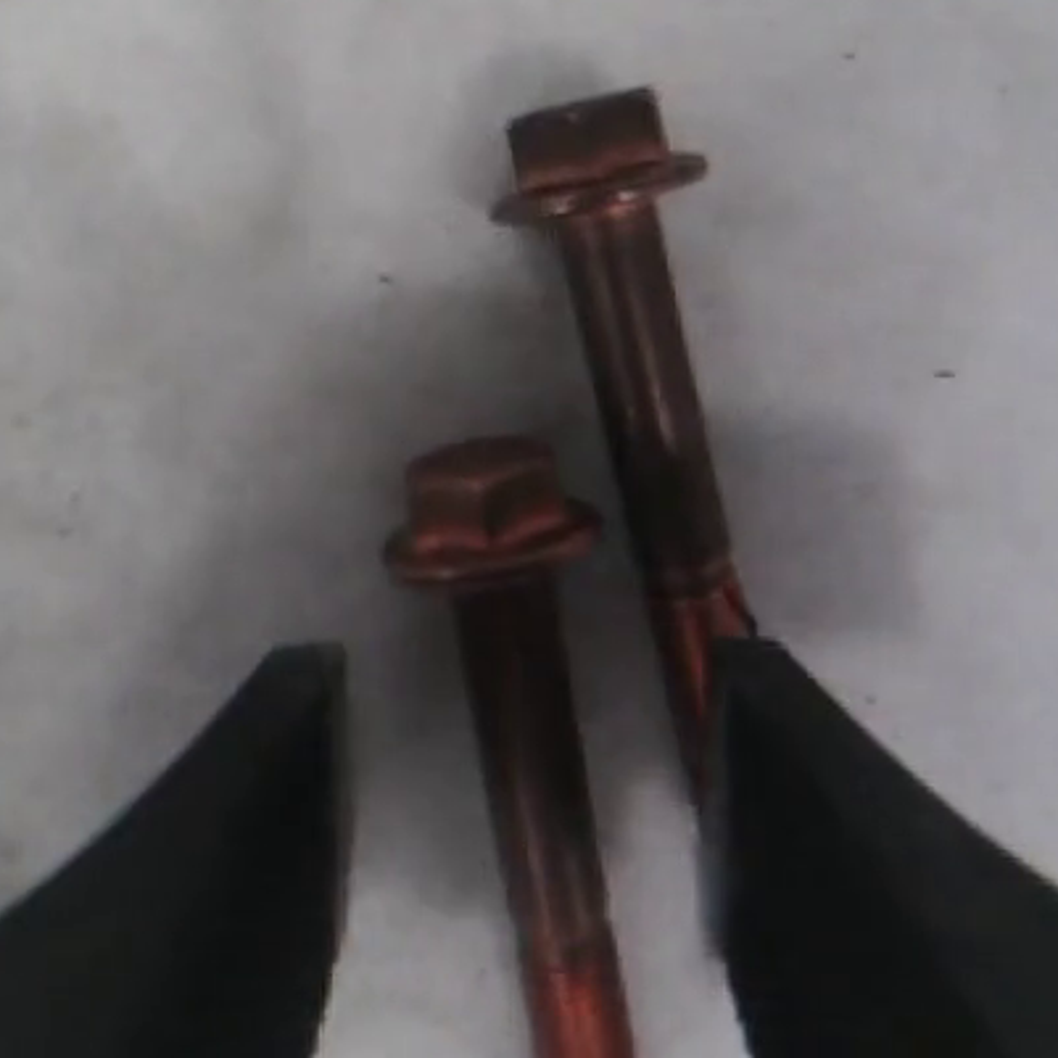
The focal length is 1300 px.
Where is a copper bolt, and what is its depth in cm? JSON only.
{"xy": [486, 542], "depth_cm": 12.1}
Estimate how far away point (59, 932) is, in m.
0.073
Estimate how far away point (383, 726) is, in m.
0.135
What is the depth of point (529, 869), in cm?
12.8
